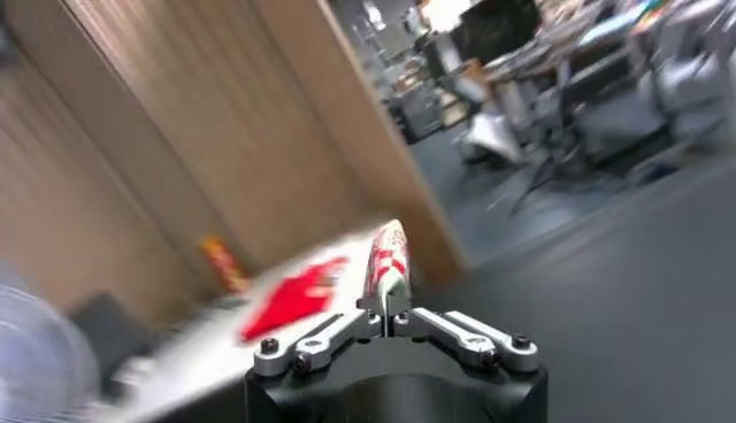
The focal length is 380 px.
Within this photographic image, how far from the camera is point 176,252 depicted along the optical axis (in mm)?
1702

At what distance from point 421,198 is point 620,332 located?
0.70m

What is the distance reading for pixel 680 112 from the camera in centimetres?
234.8

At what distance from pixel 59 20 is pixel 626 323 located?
6.192 ft

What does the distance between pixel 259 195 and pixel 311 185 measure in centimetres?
19.3

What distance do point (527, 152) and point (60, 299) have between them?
3.20m

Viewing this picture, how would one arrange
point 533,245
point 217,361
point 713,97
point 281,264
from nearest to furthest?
point 533,245 → point 217,361 → point 281,264 → point 713,97

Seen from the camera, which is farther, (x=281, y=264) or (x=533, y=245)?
(x=281, y=264)

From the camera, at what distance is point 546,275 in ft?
1.73

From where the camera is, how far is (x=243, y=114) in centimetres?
132.2

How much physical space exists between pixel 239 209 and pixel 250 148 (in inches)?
8.89

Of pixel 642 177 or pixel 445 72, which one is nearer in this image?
pixel 642 177

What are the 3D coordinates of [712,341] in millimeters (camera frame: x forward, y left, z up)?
(337, -309, -116)

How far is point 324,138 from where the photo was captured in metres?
1.41

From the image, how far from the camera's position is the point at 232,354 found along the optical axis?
2.831 ft

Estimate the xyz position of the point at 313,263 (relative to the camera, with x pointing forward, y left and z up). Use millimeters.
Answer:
(1088, 159, -146)

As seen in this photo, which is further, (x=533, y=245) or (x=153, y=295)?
(x=153, y=295)

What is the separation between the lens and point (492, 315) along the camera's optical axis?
51.7 cm

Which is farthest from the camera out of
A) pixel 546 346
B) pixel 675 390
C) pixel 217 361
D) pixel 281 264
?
pixel 281 264

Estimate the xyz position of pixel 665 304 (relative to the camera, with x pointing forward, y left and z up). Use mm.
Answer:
(393, -311, -96)

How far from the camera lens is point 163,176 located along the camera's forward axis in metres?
1.55

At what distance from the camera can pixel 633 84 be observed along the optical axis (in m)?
3.34

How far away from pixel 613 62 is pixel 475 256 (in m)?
2.58
